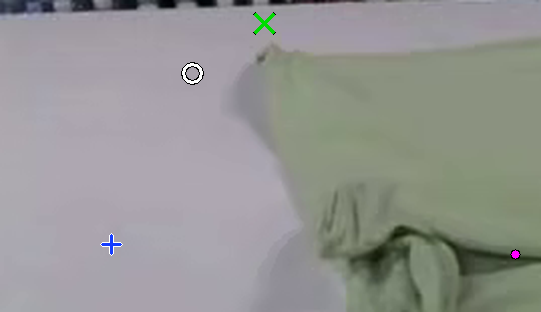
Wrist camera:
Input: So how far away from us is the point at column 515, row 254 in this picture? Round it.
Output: 27 centimetres
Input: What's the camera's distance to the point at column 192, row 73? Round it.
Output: 46 centimetres
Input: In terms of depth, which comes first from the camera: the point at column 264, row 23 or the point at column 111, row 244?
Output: the point at column 111, row 244
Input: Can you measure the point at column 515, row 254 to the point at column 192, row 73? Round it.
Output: 26 centimetres
